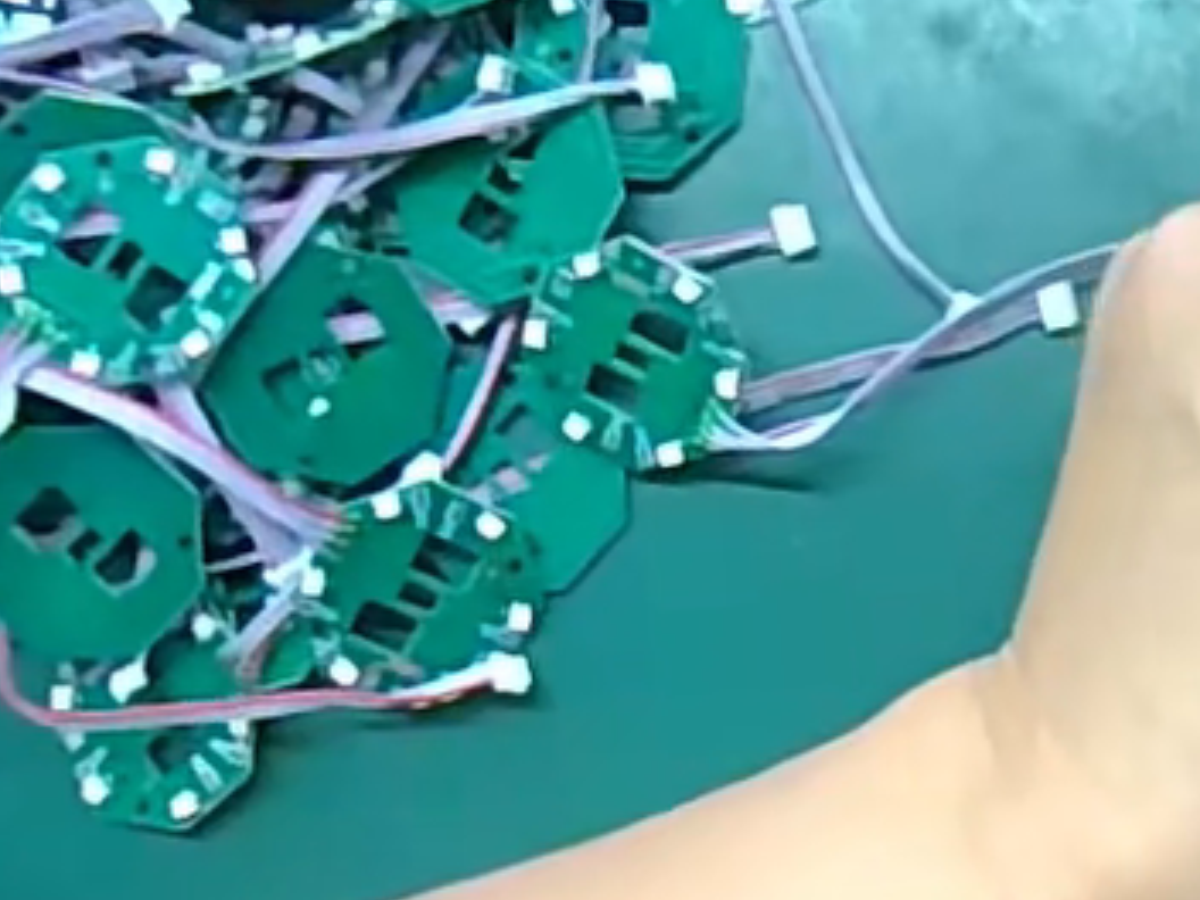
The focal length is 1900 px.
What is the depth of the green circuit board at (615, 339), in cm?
28.3
